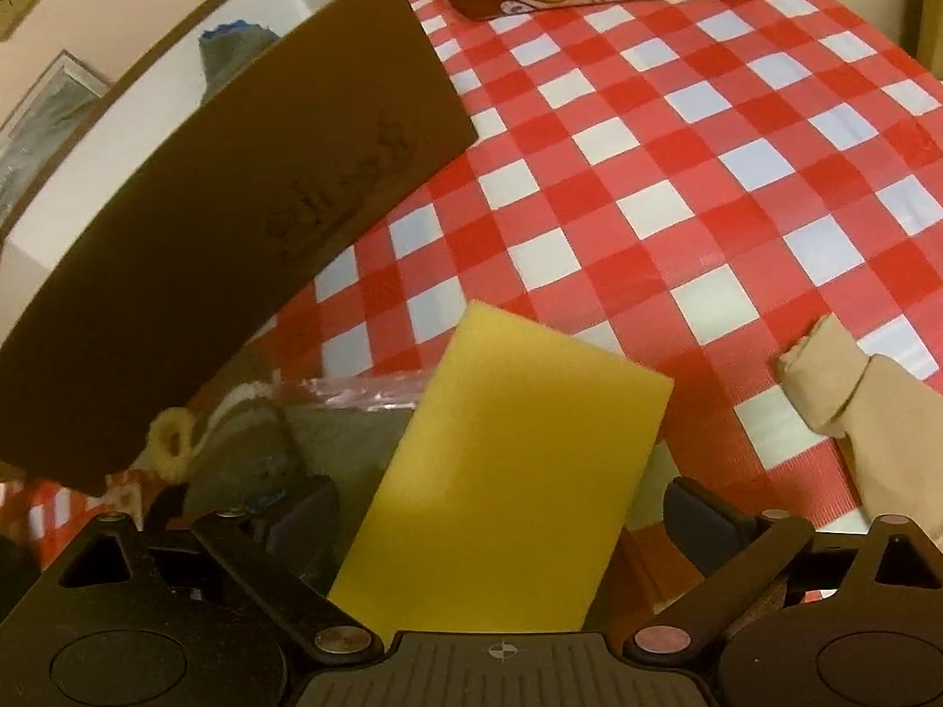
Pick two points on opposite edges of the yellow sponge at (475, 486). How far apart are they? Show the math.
Physical span ≈ 6.9 cm
Edge pixels: (394, 451), (613, 547)
Span in pixels = √((613 - 394)² + (547 - 451)²) = 239 px
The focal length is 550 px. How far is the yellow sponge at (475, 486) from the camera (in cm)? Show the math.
Depth = focal length × physical span / span in pixels = 550 × 6.9 / 239 = 15.9 cm
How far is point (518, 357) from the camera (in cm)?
16.5
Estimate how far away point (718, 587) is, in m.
0.069
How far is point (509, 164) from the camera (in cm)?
27.7
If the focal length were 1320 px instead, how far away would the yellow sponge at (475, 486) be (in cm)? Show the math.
Depth = focal length × physical span / span in pixels = 1320 × 6.9 / 239 = 38.1 cm
